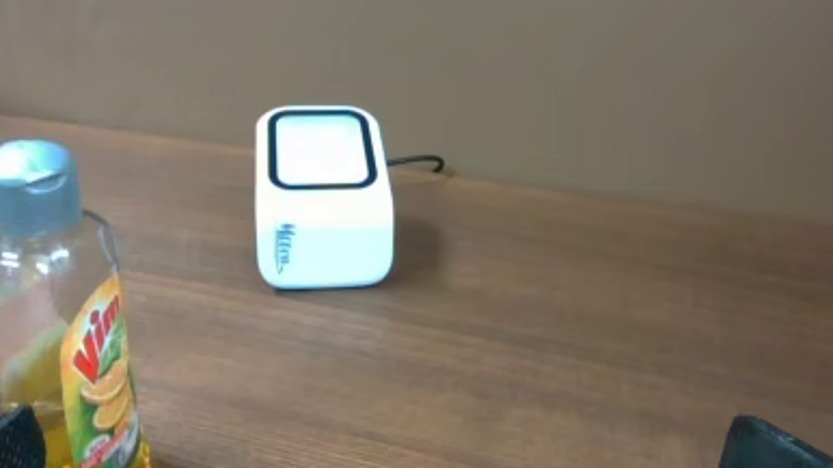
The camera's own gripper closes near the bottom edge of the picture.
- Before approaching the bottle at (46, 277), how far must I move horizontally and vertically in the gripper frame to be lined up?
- Left: 11.8 centimetres / down: 5.7 centimetres
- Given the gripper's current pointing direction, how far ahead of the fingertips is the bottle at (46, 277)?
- 13.7 centimetres
